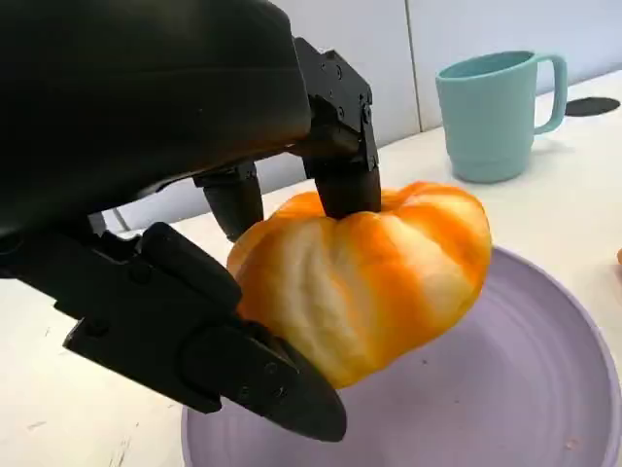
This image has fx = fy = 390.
Input: Compute the depth of pixel column 483, row 142 in camera coordinates. (in cm)
Output: Roughly 34 cm.
Input: What's farther from the viewpoint: pixel column 413, row 132 or pixel column 582, row 172?
Output: Looks like pixel column 413, row 132.
Input: what is distance of pixel column 428, row 149 to the camera
(in cm)
Output: It's 46 cm away.
Input: Say the depth of pixel column 522, row 29. (in cm)
Output: Looks like 46 cm.
Input: the camera and pixel column 134, row 387 more than 40 cm apart? Yes or no?
Output: no
Input: What distance separates pixel column 522, row 29 from pixel column 413, row 132? (in cm)
Output: ~17 cm
